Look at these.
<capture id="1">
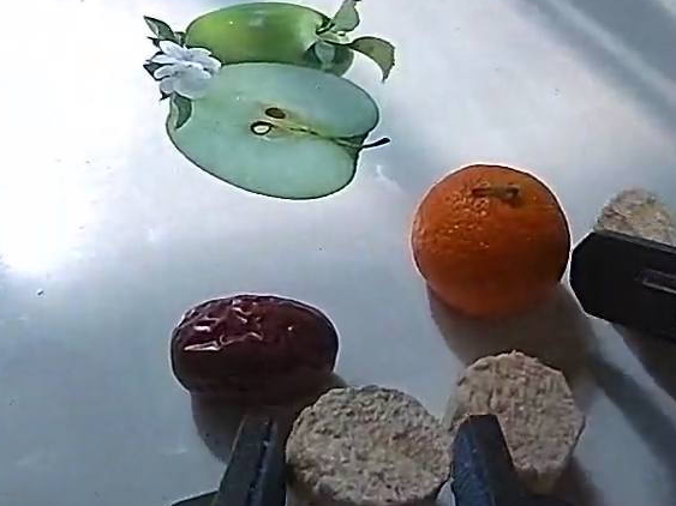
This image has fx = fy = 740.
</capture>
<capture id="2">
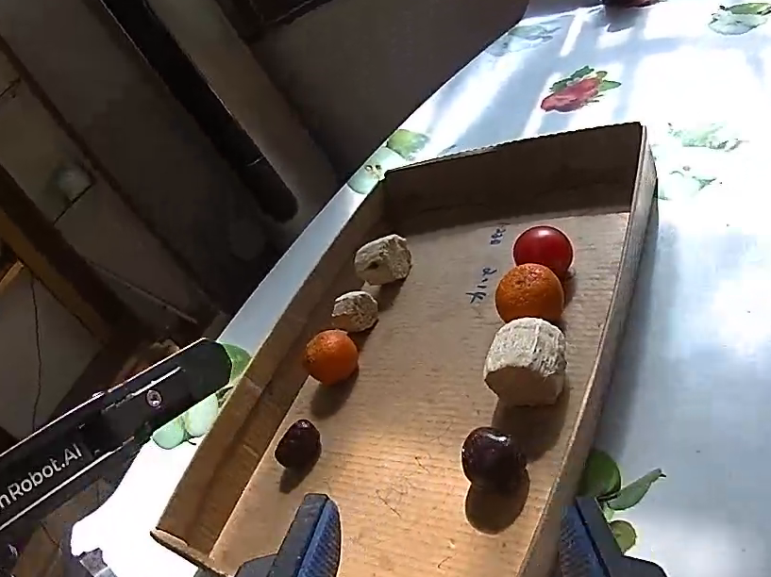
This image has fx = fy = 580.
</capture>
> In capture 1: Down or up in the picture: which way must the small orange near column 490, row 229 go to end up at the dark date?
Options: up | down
down
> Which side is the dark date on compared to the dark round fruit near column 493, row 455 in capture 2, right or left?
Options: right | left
left
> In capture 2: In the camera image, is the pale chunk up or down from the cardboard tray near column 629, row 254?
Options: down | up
down
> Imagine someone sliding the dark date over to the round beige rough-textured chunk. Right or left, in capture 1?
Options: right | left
right
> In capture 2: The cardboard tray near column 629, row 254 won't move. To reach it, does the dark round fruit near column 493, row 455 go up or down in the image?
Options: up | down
up
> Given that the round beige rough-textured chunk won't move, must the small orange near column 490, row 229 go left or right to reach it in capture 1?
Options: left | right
left
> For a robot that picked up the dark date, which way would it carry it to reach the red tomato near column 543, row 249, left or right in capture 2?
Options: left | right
right
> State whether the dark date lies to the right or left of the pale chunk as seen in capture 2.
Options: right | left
left
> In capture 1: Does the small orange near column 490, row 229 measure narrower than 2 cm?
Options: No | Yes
No
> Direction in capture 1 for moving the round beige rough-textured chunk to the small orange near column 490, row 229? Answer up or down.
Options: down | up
up
